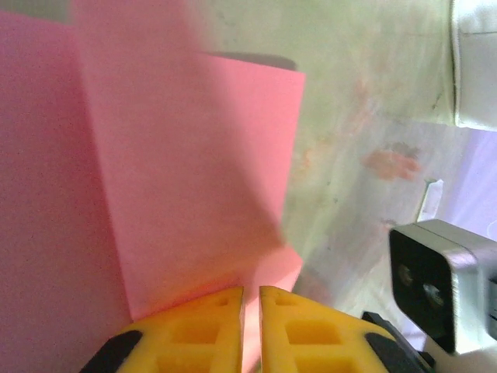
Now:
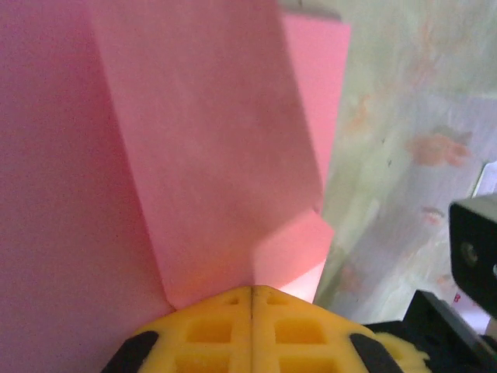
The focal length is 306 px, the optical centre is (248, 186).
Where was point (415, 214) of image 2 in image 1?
[372, 225]
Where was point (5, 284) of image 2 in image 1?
out of view
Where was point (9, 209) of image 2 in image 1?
out of view
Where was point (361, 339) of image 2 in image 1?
on the gripper
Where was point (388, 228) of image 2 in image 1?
[348, 240]
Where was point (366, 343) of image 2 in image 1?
on the gripper
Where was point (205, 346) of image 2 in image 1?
on the gripper
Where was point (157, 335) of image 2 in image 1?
on the gripper
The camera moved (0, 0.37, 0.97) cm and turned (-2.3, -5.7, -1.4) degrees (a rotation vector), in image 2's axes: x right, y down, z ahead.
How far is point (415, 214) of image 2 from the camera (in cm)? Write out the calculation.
Same point in image 1: (372, 225)
Lens distortion: small
Corrected for the turn = (372, 225) rotated by (2.3, 5.7, 1.4) degrees = (407, 218)
Parallax in x = 407 - 415 = -8 px, too small to triangulate
Estimated depth ≈ 19.4 cm
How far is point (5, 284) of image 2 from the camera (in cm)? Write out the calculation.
Same point in image 1: out of view, so can't triangulate
Estimated depth ≈ 4.8 cm
